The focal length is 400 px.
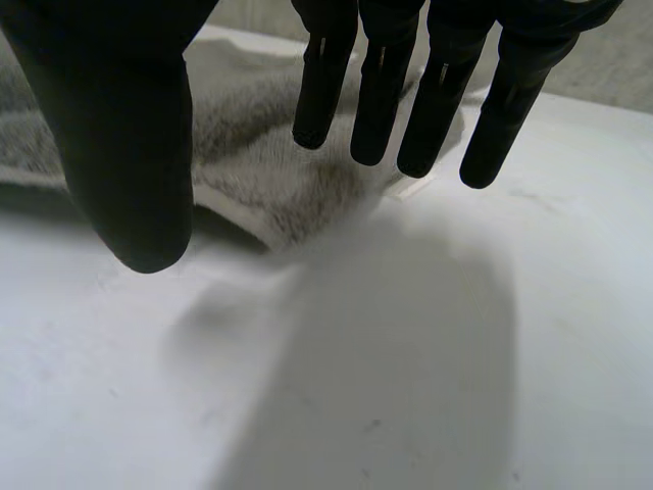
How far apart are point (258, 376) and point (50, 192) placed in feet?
0.471

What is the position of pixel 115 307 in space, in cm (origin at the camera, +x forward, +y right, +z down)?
(13.9, -7.2, 2.3)

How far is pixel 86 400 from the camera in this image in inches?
4.35

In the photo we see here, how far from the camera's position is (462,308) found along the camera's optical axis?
0.525 feet

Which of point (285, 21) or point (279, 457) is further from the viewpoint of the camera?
point (285, 21)

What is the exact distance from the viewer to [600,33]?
1.639ft

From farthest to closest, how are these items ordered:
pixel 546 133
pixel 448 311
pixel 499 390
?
pixel 546 133, pixel 448 311, pixel 499 390

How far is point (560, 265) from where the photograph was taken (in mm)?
193

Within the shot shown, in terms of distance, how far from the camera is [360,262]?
6.93 inches

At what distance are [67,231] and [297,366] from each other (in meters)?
0.116

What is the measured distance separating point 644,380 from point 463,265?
0.075 meters

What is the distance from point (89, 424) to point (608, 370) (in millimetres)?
169

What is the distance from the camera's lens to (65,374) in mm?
116

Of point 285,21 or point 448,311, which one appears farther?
point 285,21

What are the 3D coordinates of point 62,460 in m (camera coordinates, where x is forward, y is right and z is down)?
(0.097, -0.064, 0.054)

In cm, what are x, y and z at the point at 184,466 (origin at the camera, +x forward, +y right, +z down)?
(10.0, -3.5, 5.6)

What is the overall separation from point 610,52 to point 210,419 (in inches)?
24.83

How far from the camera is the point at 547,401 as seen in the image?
129 mm

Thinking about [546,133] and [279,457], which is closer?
[279,457]

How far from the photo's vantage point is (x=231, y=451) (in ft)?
0.343

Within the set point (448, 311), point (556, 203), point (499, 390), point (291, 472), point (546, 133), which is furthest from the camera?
point (546, 133)

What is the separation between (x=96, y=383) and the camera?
11.5 cm
